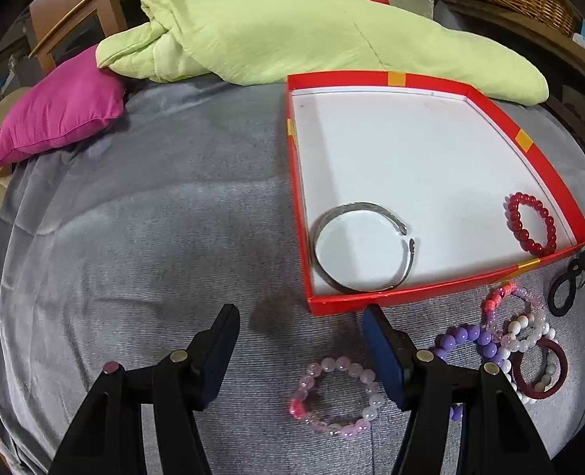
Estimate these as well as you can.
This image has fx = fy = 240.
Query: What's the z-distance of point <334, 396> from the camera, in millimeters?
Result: ~106 millimeters.
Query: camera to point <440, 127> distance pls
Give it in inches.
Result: ~8.2 inches.
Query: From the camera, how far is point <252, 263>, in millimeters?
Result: ~157 millimeters.
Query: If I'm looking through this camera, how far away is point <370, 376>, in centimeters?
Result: ~10.8 centimeters.
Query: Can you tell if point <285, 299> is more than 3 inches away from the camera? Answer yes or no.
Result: Yes.
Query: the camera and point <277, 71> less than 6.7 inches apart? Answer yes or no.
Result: No.
